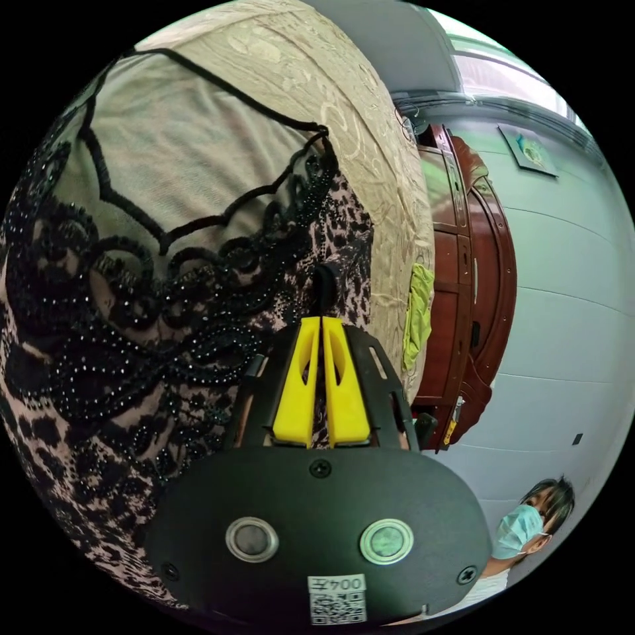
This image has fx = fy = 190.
* **the point at 458,272 range from camera:** 0.963 m
* **the point at 250,247 distance from viewpoint:** 0.128 m
* **more remote of the point at 172,367 and the point at 475,344:** The point at 475,344
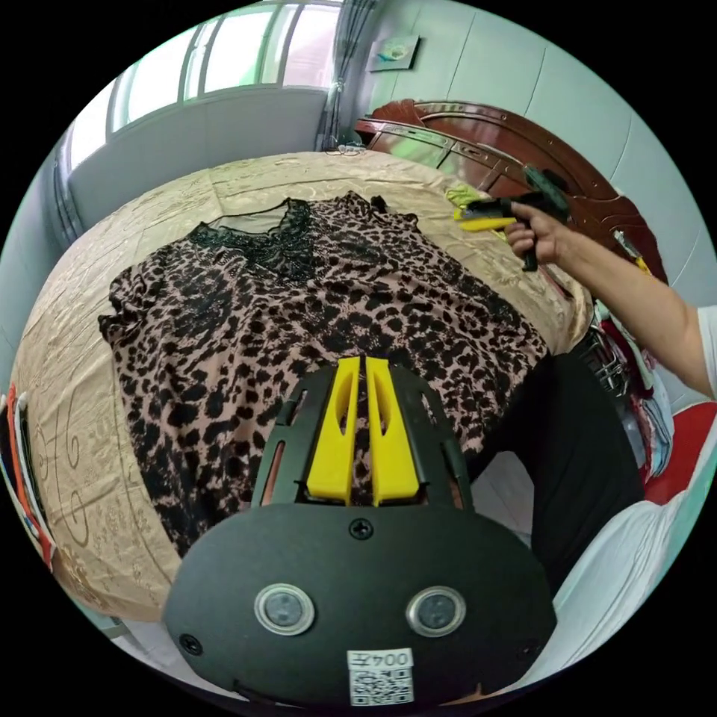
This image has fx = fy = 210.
* **the point at 386,267 range from camera:** 0.396 m
* **the point at 214,294 distance from viewpoint:** 0.307 m
* **more remote of the point at 505,340 and the point at 511,397:** The point at 505,340
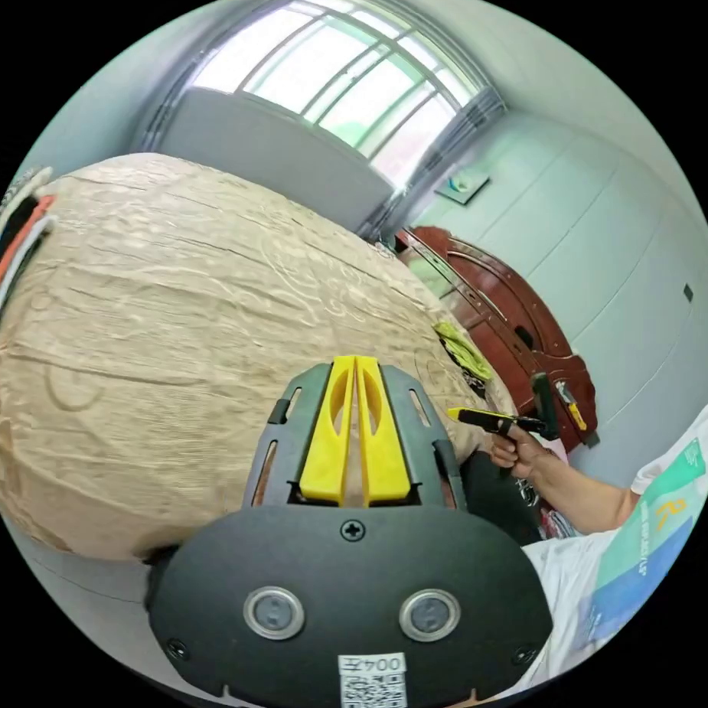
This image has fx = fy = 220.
* **the point at 492,373 range from camera:** 1.278 m
* **the point at 497,374 distance from viewpoint:** 1.296 m
* **more remote of the point at 327,533 and the point at 510,207:** The point at 510,207
